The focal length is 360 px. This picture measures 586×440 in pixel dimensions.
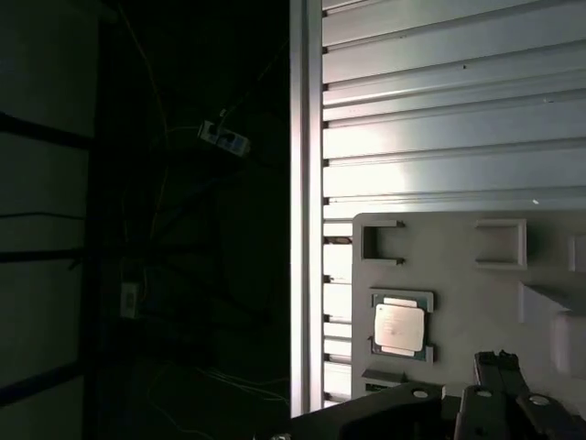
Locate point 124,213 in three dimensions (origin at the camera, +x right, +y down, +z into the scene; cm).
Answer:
(-65.8, -5.5, 142.2)

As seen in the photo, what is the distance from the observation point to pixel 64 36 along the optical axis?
55.73 inches

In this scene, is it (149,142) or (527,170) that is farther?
(149,142)

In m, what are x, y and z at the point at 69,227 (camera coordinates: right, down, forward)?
(-0.912, 0.003, 1.477)

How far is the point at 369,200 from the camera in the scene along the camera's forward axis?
332 millimetres

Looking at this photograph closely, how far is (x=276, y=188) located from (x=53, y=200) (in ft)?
3.00

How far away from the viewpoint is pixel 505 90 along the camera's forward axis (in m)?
0.30

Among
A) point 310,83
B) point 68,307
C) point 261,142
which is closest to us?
point 310,83

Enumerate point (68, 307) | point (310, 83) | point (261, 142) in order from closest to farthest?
point (310, 83)
point (261, 142)
point (68, 307)

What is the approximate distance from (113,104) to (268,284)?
0.99 meters

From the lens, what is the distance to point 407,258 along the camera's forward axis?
1.026 feet

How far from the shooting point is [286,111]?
1212 mm

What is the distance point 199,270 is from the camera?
130.0 cm

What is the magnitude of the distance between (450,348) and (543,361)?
6.6cm

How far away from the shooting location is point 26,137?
4.261 ft

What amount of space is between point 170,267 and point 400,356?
1168 millimetres

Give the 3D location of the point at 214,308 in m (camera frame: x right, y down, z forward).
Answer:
(-0.269, 0.286, 1.275)

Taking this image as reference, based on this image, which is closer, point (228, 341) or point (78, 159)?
point (228, 341)

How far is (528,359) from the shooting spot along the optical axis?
28.0 centimetres

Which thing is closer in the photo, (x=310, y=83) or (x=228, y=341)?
(x=310, y=83)

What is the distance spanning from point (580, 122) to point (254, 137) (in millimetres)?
1055

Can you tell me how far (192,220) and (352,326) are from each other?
107.9cm

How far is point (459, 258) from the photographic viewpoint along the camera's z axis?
0.973 ft
